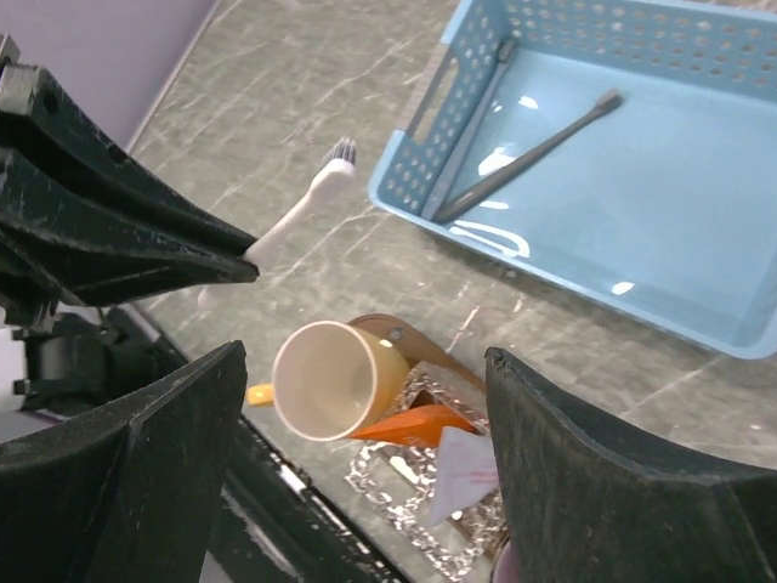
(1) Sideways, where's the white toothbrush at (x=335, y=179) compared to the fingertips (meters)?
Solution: 0.011 to the left
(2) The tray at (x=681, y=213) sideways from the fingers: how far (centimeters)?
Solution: 23.4 to the right
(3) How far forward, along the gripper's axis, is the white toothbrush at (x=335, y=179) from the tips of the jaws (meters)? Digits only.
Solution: 0.069
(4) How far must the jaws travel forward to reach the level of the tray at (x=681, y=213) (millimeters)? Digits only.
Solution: 222
